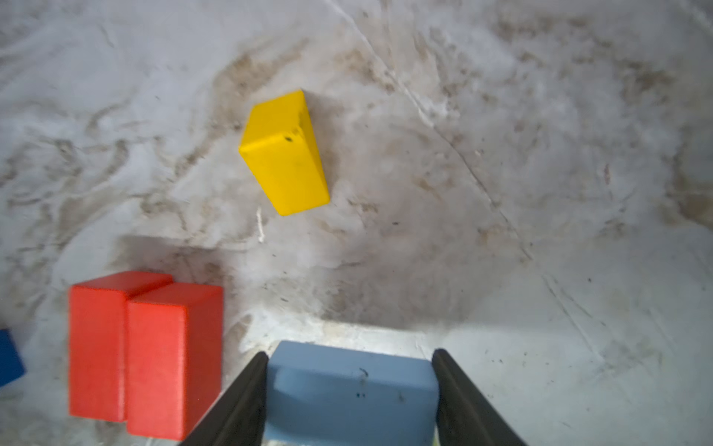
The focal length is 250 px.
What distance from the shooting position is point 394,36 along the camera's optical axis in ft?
0.42

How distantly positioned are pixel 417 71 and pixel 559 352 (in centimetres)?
15.3

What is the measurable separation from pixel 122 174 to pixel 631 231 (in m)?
0.27

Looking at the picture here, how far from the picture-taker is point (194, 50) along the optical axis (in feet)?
0.45

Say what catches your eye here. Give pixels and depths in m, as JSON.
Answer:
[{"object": "light blue slab", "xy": [350, 390], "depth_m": 0.086}, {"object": "yellow wedge", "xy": [286, 154], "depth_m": 0.111}]

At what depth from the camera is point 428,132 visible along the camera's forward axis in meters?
0.13

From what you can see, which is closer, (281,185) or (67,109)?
(281,185)

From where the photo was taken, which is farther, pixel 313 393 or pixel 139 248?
pixel 139 248

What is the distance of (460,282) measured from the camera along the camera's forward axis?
0.427 feet

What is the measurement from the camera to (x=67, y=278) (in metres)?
0.15

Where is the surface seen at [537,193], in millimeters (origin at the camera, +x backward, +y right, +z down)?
(-125, 94, -13)

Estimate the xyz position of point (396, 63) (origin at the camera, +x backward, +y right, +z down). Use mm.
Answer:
(-128, 23, -76)

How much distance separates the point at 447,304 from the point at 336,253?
64mm

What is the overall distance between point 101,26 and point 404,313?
0.23m

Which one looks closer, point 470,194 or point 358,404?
point 358,404

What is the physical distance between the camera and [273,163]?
0.370 feet

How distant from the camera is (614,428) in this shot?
12.7cm

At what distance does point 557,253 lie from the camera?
0.13 meters
